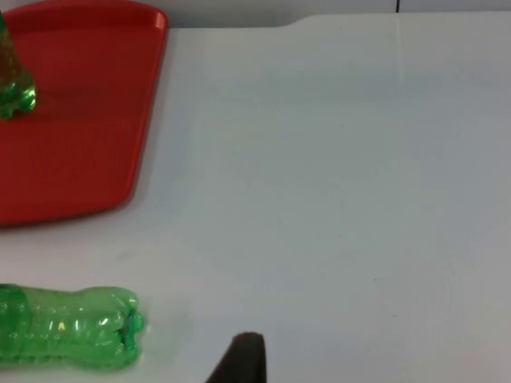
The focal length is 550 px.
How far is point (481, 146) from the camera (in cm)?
55.5
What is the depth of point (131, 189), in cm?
52.5
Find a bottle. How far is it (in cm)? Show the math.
Pixel: (87, 328)
Opposite edges: (70, 362), (72, 292)
Size in the image = √((72 − 70)² + (362 − 292)²) = 70 px
Real size ≈ 5.1 cm
Depth = focal length × real size ÷ size in the image = 550 × 5.1 ÷ 70 = 40.1 cm
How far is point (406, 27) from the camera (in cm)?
69.8
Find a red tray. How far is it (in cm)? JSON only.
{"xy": [91, 52], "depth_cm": 69.5}
